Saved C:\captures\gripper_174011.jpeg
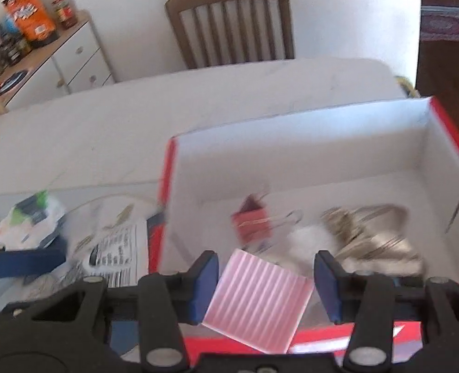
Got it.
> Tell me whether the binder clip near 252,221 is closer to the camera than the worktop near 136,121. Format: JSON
{"result": true}
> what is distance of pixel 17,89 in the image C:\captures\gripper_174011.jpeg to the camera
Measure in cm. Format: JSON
{"result_cm": 83.9}
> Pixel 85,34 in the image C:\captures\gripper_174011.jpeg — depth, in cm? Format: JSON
{"result_cm": 114.0}
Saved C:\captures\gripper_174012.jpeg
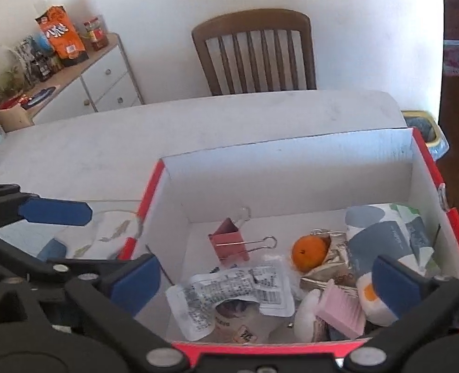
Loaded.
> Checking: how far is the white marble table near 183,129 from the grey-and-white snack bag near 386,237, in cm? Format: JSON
{"result_cm": 43.0}
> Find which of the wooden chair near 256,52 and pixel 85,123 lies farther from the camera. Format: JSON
{"result": "wooden chair near 256,52"}
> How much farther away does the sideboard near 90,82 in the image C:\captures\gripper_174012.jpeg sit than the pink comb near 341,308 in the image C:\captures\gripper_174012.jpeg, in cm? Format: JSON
{"result_cm": 89.0}
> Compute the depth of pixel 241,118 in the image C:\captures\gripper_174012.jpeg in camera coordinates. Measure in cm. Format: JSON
{"result_cm": 58.4}
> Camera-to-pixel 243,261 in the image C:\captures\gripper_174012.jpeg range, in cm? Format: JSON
{"result_cm": 34.5}
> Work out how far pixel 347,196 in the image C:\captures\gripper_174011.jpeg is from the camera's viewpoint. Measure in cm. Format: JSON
{"result_cm": 36.2}
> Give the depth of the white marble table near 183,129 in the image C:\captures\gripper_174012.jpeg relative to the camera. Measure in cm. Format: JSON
{"result_cm": 60.4}
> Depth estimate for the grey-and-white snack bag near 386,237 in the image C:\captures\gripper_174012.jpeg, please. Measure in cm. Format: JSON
{"result_cm": 25.4}
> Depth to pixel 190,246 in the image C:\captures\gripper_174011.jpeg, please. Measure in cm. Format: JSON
{"result_cm": 32.3}
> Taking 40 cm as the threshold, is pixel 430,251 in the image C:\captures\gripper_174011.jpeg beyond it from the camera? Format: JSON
{"result": false}
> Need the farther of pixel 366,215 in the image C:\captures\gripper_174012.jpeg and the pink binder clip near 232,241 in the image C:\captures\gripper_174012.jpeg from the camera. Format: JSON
{"result": "pink binder clip near 232,241 in the image C:\\captures\\gripper_174012.jpeg"}
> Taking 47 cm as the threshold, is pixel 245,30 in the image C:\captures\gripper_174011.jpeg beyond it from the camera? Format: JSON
{"result": true}
